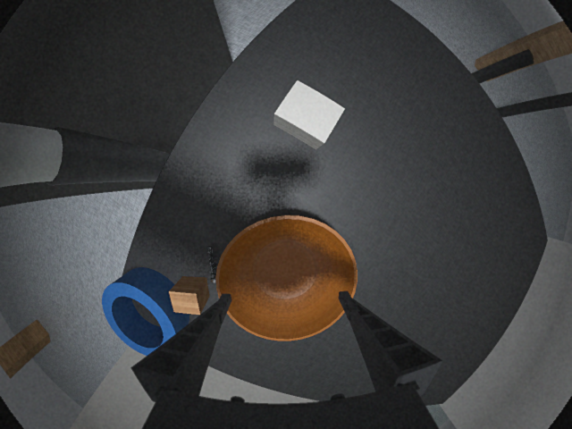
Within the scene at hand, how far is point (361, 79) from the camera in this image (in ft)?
0.660

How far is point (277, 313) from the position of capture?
0.218m

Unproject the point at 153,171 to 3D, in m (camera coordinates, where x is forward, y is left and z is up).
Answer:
(0.448, 0.333, 0.109)

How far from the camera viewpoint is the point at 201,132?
0.200 m

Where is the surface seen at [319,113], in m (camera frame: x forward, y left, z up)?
(0.169, -0.030, 0.089)

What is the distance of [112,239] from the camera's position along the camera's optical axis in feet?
2.717

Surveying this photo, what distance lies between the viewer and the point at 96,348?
0.927 m

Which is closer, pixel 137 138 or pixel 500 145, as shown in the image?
pixel 500 145

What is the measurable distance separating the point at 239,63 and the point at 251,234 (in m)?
0.189

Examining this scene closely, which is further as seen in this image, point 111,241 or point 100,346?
point 100,346

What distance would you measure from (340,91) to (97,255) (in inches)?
52.49

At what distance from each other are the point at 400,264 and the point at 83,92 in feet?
2.114

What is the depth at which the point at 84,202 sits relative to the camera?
0.786m

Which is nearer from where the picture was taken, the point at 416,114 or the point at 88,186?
the point at 416,114

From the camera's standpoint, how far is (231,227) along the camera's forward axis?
8.56 inches

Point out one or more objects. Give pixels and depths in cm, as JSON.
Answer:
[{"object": "block", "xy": [189, 295], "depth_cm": 18.5}, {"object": "bowl", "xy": [286, 277], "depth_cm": 22.5}, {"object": "bolt", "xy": [212, 264], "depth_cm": 21.5}]

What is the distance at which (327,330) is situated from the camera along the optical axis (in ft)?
0.805

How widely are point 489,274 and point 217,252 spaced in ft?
1.576
